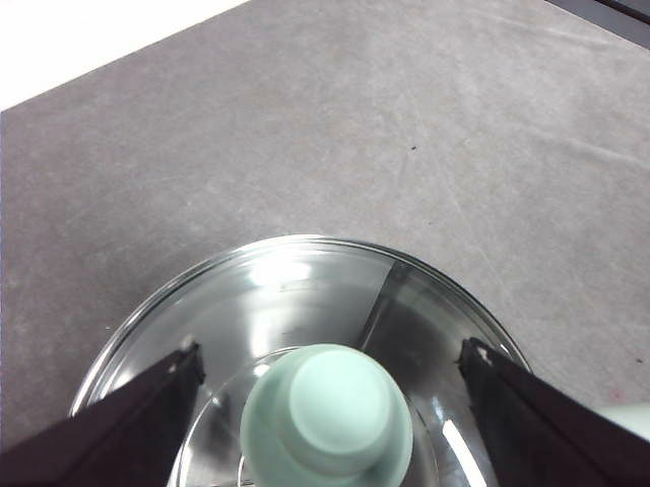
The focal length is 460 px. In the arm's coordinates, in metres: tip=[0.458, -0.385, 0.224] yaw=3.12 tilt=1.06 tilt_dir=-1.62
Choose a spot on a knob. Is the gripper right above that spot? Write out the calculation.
Knob: pixel (327, 415)
Going straight down, the gripper lands at: (336, 355)
Error right in the image: about -0.003 m
Error up in the image: about -0.015 m
Image right, in the arm's axes = (cos(yaw), sin(yaw)) = (cos(3.12), sin(3.12)) = (-1.000, 0.022)
Image up, in the arm's axes = (-sin(yaw), cos(yaw)) = (-0.022, -1.000)
Move = error right * image right + error up * image up = -0.003 * (-1.000, 0.022) + (-0.015) * (-0.022, -1.000) = (0.003, 0.015) m
Goal = tip + move = (0.458, -0.385) + (0.003, 0.015) = (0.461, -0.370) m
Length of the move = sqrt(0.003^2 + 0.015^2) = 0.015 m
Lined up (within 0.02 m)? 0.015 < 0.02, so yes
